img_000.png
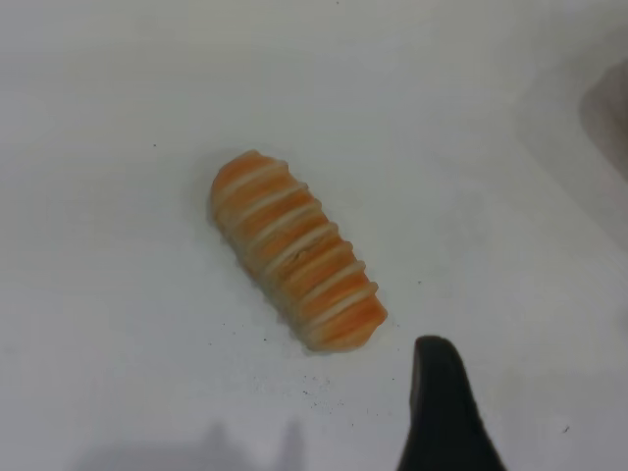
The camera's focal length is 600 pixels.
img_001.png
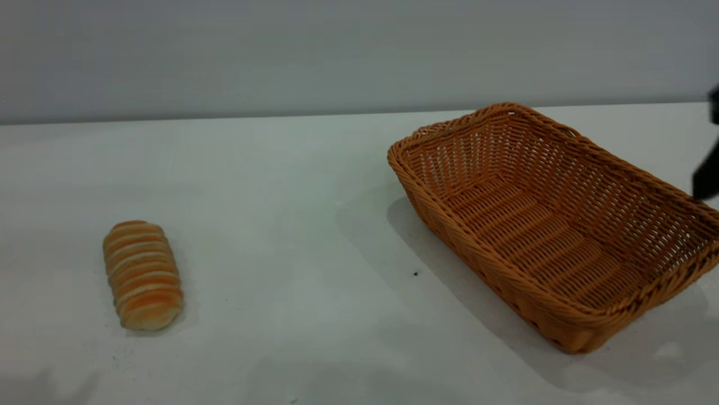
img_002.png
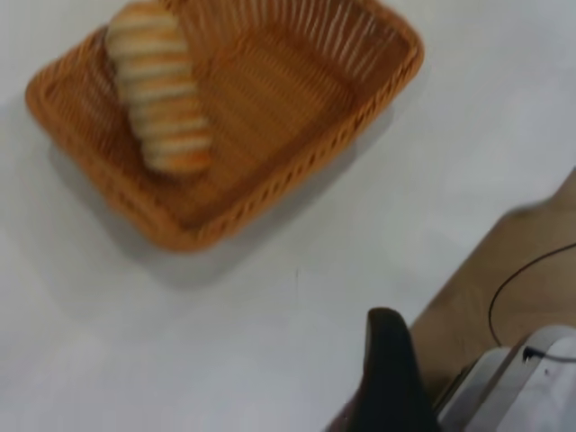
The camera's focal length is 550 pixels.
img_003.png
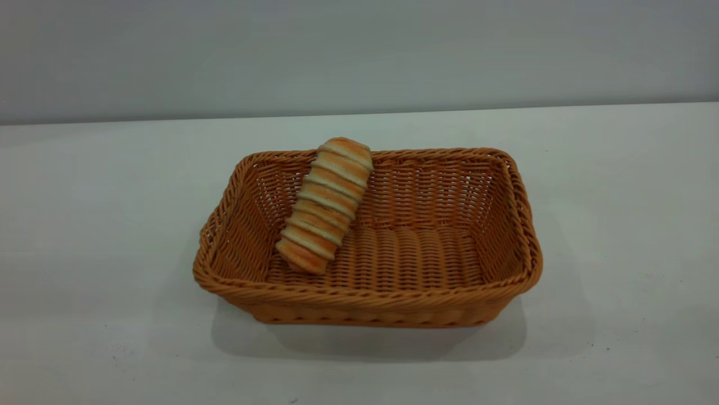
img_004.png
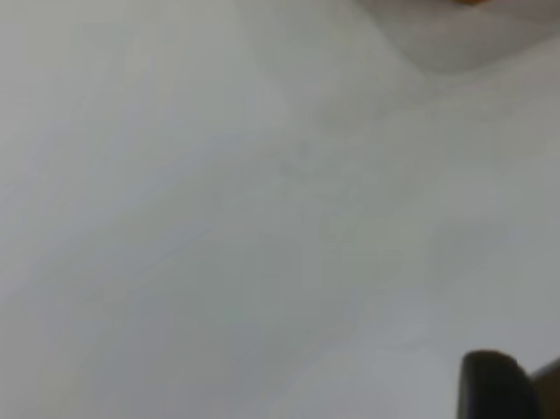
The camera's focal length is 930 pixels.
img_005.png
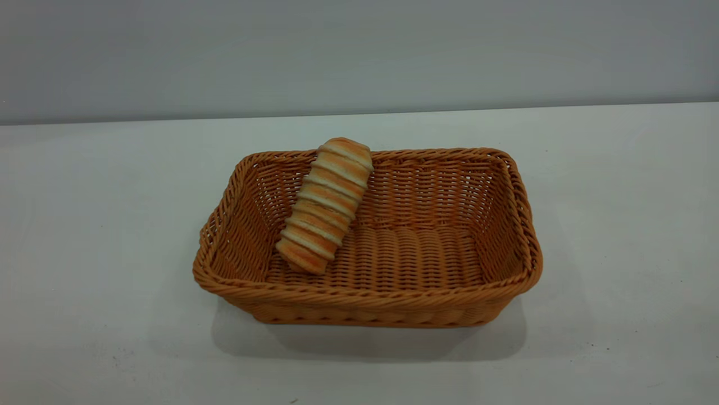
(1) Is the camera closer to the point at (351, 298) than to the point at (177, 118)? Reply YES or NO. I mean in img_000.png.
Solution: YES
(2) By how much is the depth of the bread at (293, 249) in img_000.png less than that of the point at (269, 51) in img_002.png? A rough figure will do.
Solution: 20 cm
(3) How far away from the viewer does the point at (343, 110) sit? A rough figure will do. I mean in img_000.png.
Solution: approximately 39 cm
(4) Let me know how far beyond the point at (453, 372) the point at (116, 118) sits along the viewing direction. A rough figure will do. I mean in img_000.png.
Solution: approximately 24 cm
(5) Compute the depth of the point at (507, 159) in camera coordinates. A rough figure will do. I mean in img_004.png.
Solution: approximately 42 cm
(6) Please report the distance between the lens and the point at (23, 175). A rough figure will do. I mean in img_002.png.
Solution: approximately 42 cm
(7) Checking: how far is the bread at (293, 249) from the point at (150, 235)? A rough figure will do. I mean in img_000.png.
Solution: approximately 9 cm
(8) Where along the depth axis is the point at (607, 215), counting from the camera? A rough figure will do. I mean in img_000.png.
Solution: approximately 40 cm
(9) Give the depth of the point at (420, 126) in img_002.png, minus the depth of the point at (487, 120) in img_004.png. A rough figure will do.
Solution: 7 cm
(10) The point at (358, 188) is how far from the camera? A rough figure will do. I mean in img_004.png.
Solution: approximately 42 cm
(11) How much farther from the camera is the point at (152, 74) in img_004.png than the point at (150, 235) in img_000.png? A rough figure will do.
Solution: 12 cm
